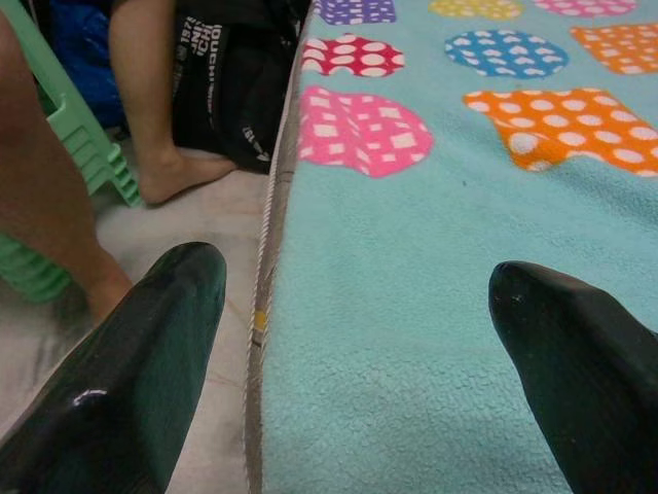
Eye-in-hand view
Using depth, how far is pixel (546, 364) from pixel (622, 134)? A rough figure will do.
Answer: Taking depth into account, pixel (546, 364) and pixel (622, 134) are 34 cm apart.
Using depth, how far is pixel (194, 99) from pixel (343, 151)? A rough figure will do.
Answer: Taking depth into account, pixel (194, 99) and pixel (343, 151) are 82 cm apart.
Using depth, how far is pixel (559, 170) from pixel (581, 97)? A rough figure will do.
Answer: Taking depth into account, pixel (559, 170) and pixel (581, 97) are 14 cm apart.
